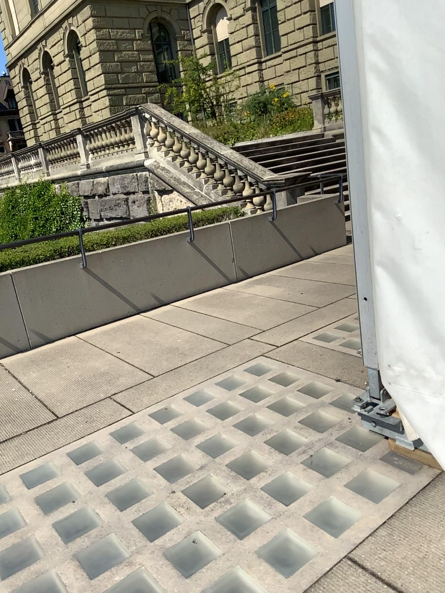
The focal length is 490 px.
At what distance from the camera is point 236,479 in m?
2.38

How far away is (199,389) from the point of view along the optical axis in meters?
3.36

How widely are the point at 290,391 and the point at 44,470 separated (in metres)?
1.51

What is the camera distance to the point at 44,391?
12.1 ft

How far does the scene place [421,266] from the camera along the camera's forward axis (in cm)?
203

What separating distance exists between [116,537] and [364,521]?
1.05 m

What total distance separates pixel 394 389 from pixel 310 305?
2.50 m

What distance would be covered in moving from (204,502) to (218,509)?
0.29ft

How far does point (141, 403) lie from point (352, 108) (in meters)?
2.23

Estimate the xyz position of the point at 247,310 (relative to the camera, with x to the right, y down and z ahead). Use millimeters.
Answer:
(268, 206, 4965)

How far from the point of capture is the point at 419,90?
1.85 meters

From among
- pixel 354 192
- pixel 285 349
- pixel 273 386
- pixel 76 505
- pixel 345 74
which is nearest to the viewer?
pixel 345 74

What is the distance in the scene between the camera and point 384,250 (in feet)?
7.12

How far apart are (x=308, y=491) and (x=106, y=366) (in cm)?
228

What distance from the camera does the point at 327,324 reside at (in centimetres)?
420

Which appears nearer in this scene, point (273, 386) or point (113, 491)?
point (113, 491)

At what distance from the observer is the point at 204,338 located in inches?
172

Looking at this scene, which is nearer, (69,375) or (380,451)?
(380,451)

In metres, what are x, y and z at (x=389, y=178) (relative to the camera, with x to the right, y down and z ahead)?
(0.70, -0.47, 2.06)

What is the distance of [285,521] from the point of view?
6.77 ft

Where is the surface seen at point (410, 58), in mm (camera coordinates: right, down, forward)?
(708, -870, 1844)

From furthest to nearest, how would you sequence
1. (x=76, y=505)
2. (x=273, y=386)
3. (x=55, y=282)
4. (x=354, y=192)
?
1. (x=55, y=282)
2. (x=273, y=386)
3. (x=76, y=505)
4. (x=354, y=192)
